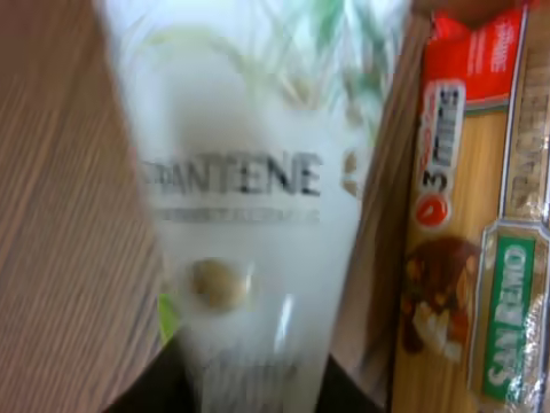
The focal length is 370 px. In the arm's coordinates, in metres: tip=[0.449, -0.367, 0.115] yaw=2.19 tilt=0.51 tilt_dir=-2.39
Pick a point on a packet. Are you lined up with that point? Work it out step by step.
Packet: at (517, 109)
Where the gripper would land: (242, 341)
Offset right in the picture ≈ 0.111 m
Offset up in the picture ≈ 0.080 m
Picture right, in the arm's axes = (cos(yaw), sin(yaw)) = (cos(2.19), sin(2.19)) = (-0.580, 0.814)
Picture up, in the arm's axes = (-sin(yaw), cos(yaw)) = (-0.814, -0.580)
Move = offset right × picture right + offset up × picture up = 0.111 × (-0.580, 0.814) + 0.080 × (-0.814, -0.580) = (-0.130, 0.044) m
Target = tip + move = (0.449, -0.367) + (-0.130, 0.044) = (0.319, -0.323) m
Distance to move = √((-0.130)² + 0.044²) = 0.137 m
Lined up (within 0.02 m)? 0.137 ≥ 0.02, so no
